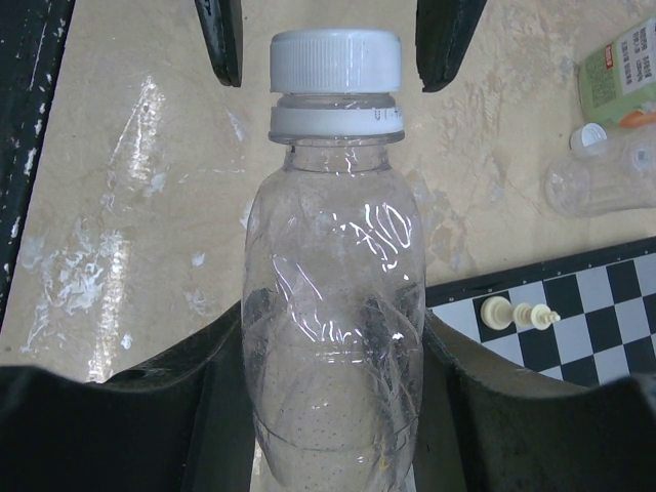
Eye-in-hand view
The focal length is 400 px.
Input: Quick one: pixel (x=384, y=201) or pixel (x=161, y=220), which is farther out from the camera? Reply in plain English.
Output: Pixel (x=161, y=220) lies farther out.
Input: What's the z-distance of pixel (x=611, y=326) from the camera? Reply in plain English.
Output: 13.8 in from the camera.
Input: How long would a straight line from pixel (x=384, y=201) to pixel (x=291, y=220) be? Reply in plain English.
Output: Roughly 0.8 in in a straight line.
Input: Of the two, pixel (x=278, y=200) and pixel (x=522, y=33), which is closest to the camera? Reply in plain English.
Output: Closer: pixel (x=278, y=200)
